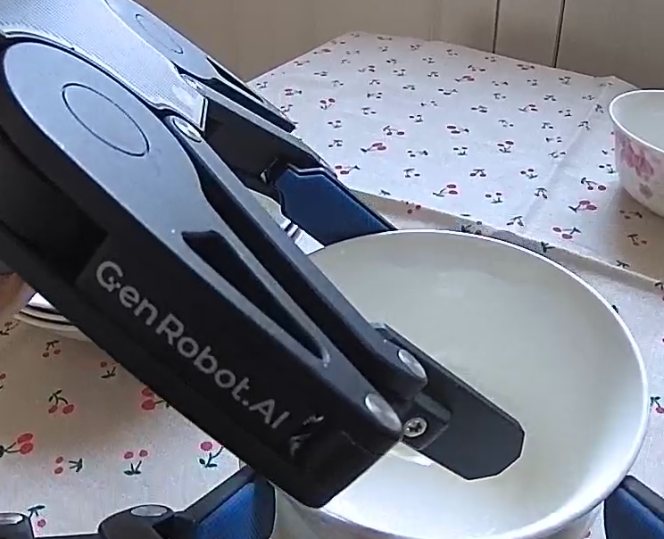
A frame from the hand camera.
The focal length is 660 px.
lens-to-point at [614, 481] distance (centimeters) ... 12.1
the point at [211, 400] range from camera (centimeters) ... 9.0
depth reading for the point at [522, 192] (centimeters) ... 40.0
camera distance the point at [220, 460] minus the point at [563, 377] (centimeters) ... 8.1
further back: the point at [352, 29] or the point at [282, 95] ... point at [352, 29]
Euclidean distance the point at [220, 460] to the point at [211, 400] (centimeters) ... 17.4
